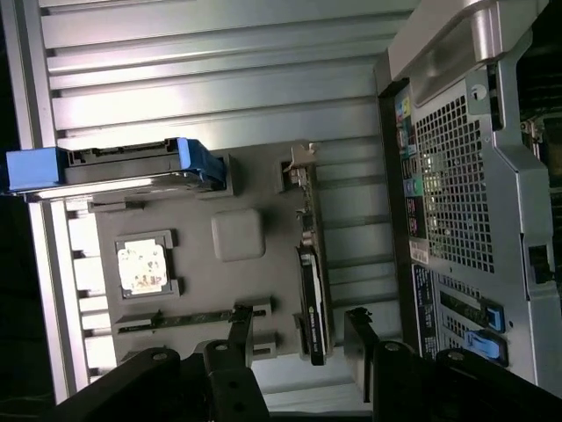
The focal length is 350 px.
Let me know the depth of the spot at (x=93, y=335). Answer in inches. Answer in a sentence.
From the viewpoint of this photo, the spot at (x=93, y=335) is 13.7 inches away.
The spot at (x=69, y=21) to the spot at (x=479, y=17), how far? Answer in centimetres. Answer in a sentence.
The straight-line distance between the spot at (x=69, y=21) and the spot at (x=479, y=17) is 35.6 centimetres.
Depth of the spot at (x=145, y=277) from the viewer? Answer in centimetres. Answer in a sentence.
In this image, the depth of the spot at (x=145, y=277) is roughly 32.2 centimetres.
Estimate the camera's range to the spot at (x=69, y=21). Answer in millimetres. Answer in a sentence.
The estimated depth of the spot at (x=69, y=21) from the camera is 333 millimetres.
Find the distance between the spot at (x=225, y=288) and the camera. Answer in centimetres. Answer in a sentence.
The estimated depth of the spot at (x=225, y=288) from the camera is 34.0 centimetres.
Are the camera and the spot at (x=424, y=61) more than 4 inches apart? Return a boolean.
True
